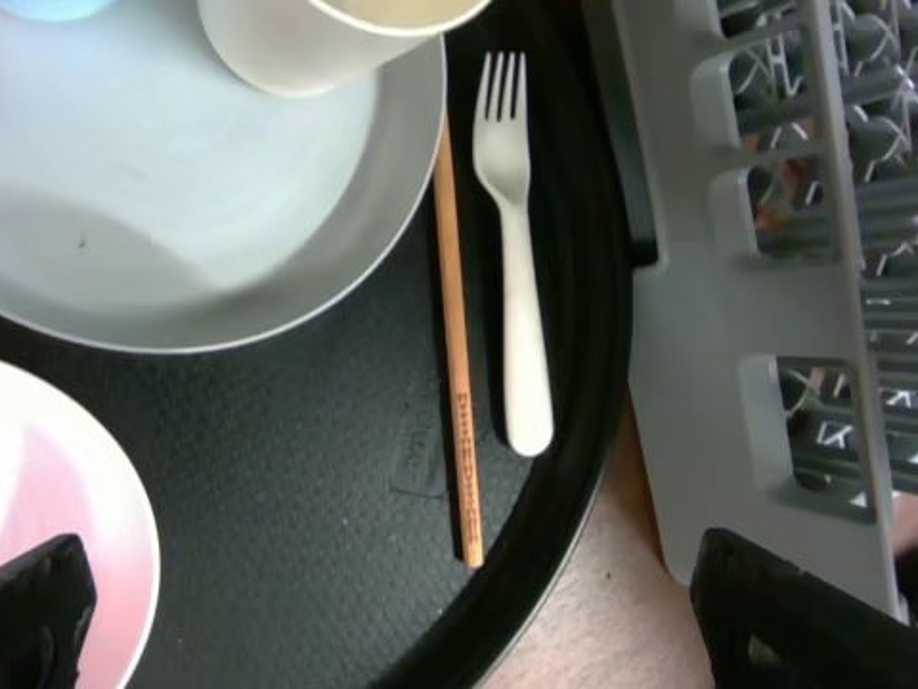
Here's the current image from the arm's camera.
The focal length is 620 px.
- If this photo were printed and then turned round through a full circle, which side would the big round black tray located at (284, 433) be on, right or left?
- left
- With x increasing rightward, is the step dx from the plate located at (152, 207) to the image centre positive?
- yes
